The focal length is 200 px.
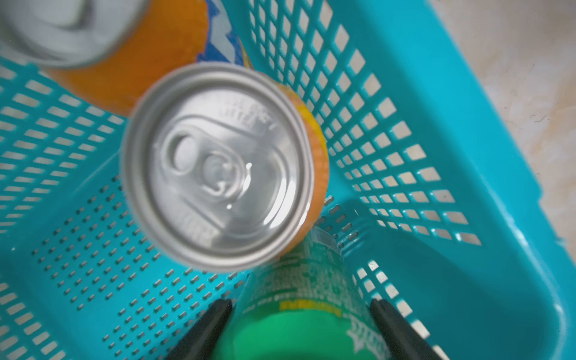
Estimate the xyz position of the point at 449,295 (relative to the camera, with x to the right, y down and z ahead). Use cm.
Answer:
(7.8, 4.9, 10.2)

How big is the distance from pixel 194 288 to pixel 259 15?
0.200 m

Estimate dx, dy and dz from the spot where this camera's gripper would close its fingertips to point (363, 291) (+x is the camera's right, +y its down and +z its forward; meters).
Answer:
(0.048, 0.016, 0.048)

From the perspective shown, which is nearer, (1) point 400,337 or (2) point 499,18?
(1) point 400,337

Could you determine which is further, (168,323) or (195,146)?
(168,323)

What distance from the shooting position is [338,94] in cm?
10.1

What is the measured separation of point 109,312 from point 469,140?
0.284 metres

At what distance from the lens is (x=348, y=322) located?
0.204 feet

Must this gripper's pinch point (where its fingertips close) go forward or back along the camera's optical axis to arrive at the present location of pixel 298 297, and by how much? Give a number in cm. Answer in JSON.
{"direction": "back", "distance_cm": 2.9}

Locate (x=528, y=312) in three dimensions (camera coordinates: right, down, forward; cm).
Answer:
(8.7, 4.2, 7.4)

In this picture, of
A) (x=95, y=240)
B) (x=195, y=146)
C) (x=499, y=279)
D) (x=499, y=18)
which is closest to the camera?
(x=195, y=146)

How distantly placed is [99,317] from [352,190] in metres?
0.254

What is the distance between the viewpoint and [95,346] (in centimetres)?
19.0

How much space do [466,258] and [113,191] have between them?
9.84 inches

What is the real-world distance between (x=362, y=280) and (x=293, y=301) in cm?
10.4

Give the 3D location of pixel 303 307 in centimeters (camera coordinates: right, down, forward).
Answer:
(0.3, 3.4, 6.3)

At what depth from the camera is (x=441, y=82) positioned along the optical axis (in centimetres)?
6.1

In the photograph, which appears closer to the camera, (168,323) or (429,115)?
(429,115)

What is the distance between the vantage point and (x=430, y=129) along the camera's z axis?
0.066m

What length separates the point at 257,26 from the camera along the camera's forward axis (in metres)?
0.122

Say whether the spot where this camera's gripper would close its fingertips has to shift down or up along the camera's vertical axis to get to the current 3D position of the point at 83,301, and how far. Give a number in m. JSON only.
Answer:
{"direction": "down", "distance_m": 0.045}

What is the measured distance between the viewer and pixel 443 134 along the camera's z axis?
6.3 cm

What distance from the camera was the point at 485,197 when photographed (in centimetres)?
6.5

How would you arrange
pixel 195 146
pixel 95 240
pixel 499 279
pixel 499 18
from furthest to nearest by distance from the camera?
1. pixel 95 240
2. pixel 499 18
3. pixel 499 279
4. pixel 195 146

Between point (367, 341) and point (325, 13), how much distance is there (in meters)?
0.112

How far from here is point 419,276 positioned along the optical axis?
119 millimetres

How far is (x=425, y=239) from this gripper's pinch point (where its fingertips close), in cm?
8.0
